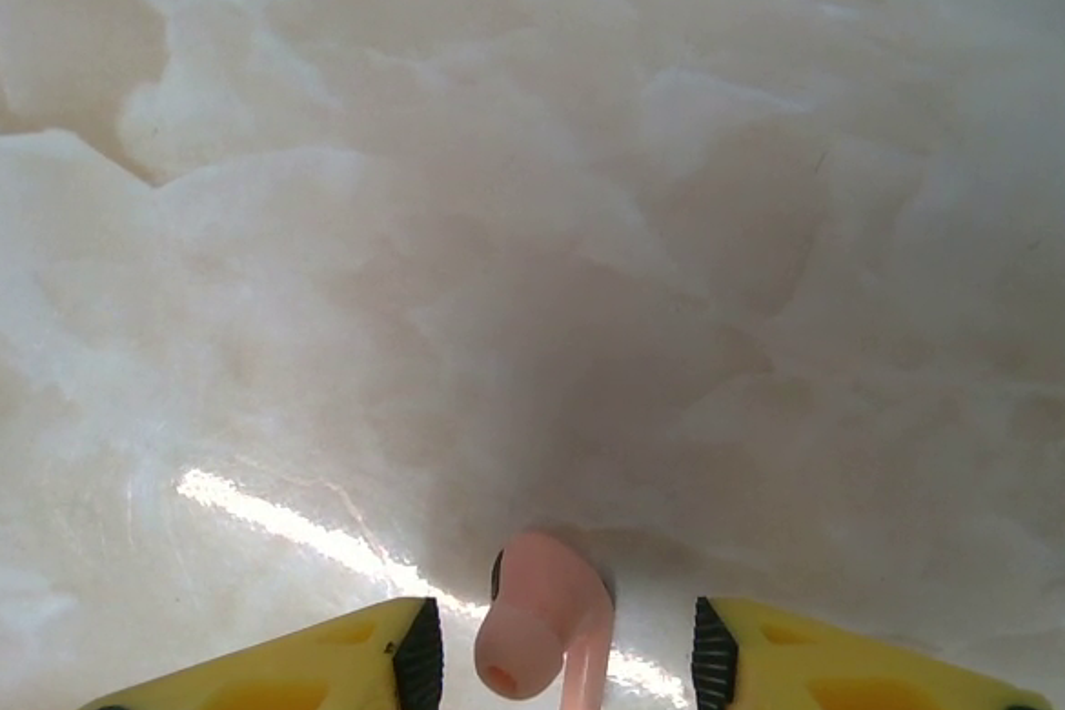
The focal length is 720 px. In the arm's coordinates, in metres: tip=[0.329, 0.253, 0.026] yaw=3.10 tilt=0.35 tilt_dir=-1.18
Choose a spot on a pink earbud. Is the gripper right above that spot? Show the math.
Pink earbud: at (550, 618)
Where the gripper would land: (575, 613)
Gap right in the picture ≈ -0.003 m
Gap up in the picture ≈ 0.000 m
Picture right, in the arm's axes = (cos(yaw), sin(yaw)) = (cos(3.10), sin(3.10)) = (-0.999, 0.042)
Picture up, in the arm's axes = (-sin(yaw), cos(yaw)) = (-0.042, -0.999)
Move = gap right · picture right + gap up · picture up = -0.003 · (-0.999, 0.042) + 0.000 · (-0.042, -0.999) = (0.003, 0.000) m
Target = tip + move = (0.329, 0.253) + (0.003, 0.000) = (0.332, 0.253) m
Length of the move = √(0.003² + 0.000²) = 0.003 m
Lined up (within 0.02 m)? 0.003 < 0.02, so yes
